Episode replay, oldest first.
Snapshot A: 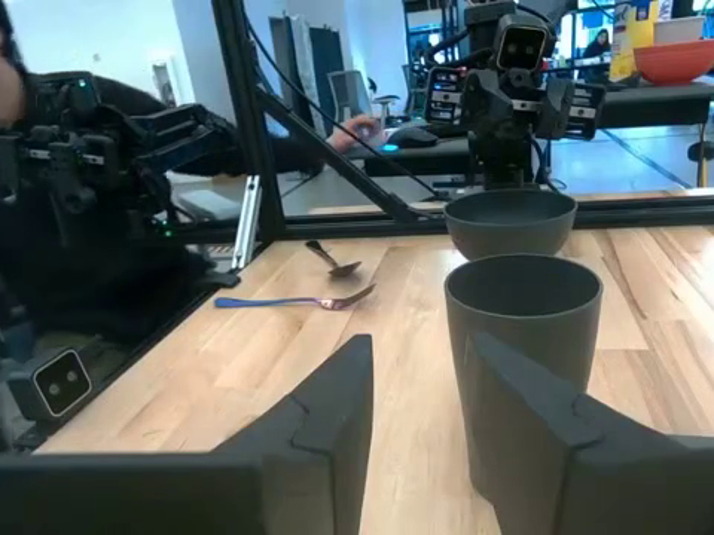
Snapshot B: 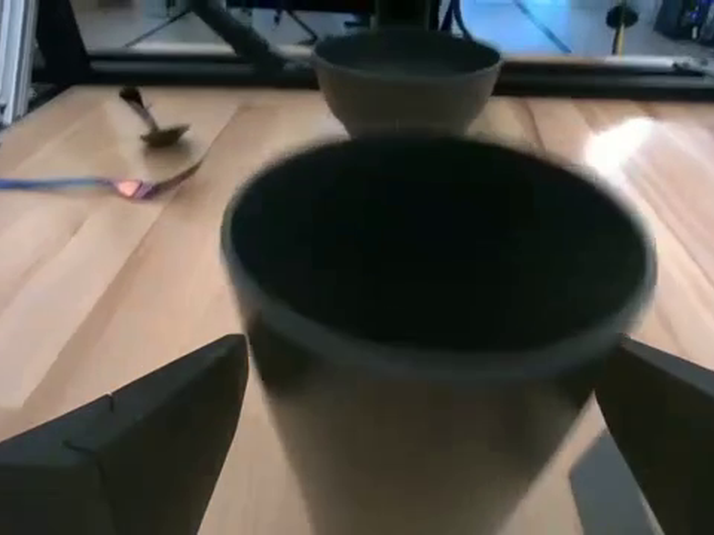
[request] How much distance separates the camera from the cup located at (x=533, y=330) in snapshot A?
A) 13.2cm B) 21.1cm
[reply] B
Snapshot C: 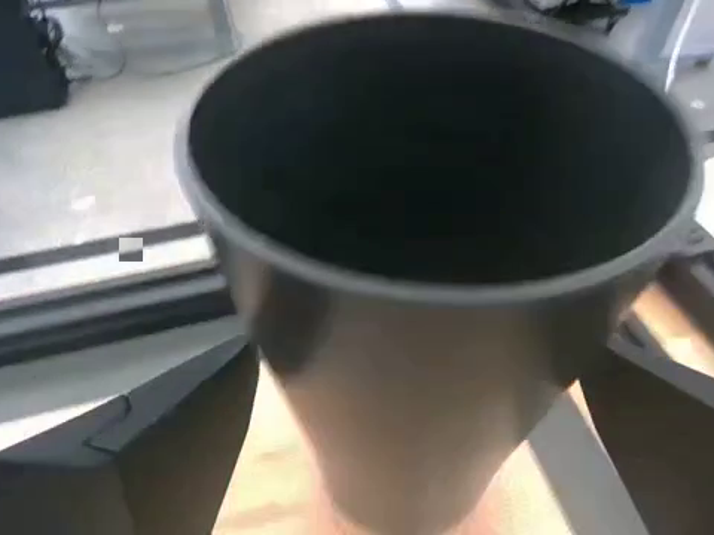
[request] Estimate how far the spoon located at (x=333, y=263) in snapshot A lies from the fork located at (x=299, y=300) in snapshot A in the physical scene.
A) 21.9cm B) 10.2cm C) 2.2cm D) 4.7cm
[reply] B
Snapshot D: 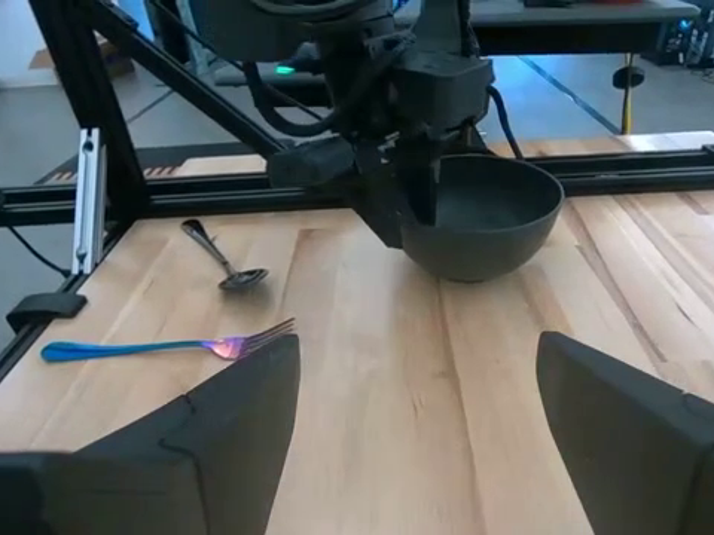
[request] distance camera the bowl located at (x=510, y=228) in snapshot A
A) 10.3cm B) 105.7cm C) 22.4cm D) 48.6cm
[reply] D
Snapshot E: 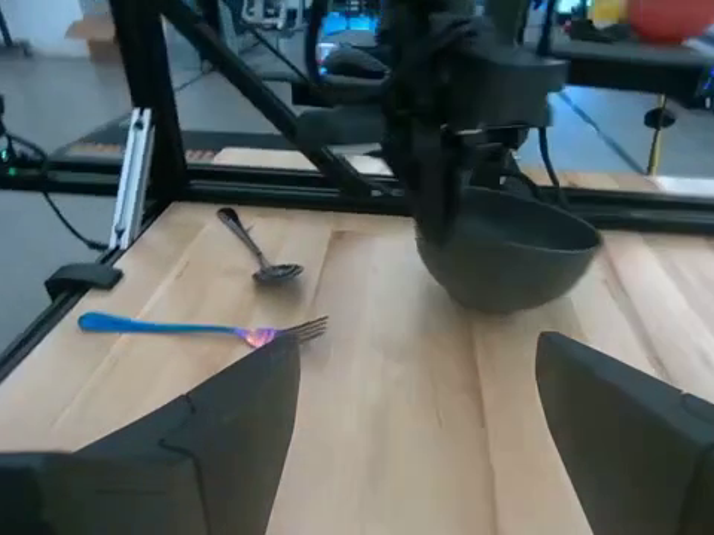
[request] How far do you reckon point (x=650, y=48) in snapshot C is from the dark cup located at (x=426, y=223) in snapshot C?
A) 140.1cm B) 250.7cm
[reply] B
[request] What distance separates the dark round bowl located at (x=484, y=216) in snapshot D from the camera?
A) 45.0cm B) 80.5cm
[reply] A
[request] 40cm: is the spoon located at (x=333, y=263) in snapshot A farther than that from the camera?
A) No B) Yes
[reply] B
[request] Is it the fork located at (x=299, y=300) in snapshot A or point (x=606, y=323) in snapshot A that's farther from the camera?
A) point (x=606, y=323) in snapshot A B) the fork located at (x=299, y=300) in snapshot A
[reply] B
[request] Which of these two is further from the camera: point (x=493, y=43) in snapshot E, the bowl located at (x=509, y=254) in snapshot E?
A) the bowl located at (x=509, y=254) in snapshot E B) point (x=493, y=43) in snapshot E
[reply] A
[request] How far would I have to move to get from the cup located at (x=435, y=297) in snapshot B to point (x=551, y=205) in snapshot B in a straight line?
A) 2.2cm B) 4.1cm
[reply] B
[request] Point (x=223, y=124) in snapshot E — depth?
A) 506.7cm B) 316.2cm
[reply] B
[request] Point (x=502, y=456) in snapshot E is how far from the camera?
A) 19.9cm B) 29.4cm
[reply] B
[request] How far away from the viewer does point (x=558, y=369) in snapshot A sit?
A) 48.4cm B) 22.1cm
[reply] B
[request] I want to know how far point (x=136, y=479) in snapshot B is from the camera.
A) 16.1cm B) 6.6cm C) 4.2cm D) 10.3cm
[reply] B
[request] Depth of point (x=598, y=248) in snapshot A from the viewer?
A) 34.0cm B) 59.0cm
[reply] B
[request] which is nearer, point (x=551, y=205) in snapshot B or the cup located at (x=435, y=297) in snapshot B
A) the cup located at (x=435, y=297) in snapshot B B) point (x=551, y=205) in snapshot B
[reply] B
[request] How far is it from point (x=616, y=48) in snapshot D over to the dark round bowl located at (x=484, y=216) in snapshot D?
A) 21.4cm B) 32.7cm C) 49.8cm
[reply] C
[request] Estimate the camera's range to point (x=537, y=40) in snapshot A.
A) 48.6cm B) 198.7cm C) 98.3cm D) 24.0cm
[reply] A
